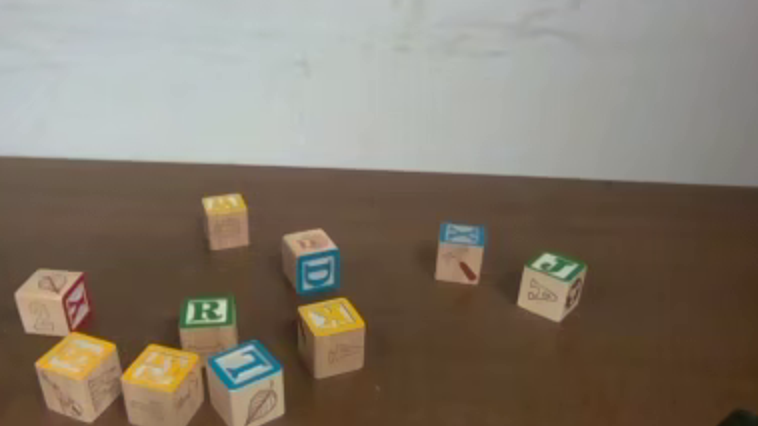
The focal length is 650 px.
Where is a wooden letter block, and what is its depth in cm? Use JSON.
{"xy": [161, 377], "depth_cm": 32.8}
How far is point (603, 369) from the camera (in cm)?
38.5
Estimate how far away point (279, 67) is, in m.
0.607
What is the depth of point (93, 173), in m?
0.639
